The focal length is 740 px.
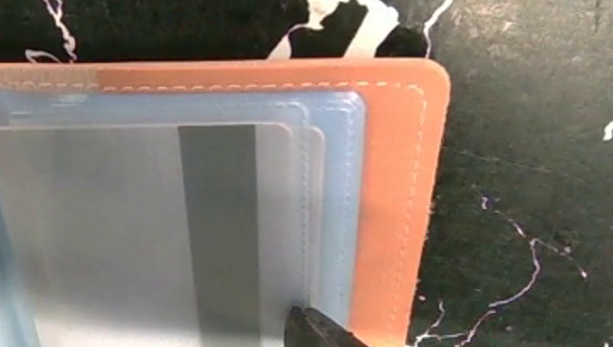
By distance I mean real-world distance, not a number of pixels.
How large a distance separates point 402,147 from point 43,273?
75 millimetres

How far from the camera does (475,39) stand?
0.131 meters

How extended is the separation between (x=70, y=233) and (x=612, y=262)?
10.6 centimetres

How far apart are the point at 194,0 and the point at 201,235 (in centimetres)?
4.4

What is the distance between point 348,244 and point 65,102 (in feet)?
0.195

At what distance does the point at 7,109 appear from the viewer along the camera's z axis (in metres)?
0.127

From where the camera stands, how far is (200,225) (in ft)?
0.463

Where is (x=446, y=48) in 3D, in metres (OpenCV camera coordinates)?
(0.022, -0.021, 0.132)

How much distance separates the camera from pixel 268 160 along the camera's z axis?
0.135m

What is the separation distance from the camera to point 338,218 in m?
0.142

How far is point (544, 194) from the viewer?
0.481 ft

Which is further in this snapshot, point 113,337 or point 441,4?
point 113,337

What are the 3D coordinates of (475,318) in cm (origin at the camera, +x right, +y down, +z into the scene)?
(3.5, 3.1, 16.2)

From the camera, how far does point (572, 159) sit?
0.468ft

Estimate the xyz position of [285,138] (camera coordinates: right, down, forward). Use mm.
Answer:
(-4, -6, 133)

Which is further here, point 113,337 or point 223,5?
point 113,337

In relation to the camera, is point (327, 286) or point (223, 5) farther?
point (327, 286)

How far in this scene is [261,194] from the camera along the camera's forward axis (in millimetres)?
138

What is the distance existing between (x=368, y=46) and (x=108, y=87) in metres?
0.045

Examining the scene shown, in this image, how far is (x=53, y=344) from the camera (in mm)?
156
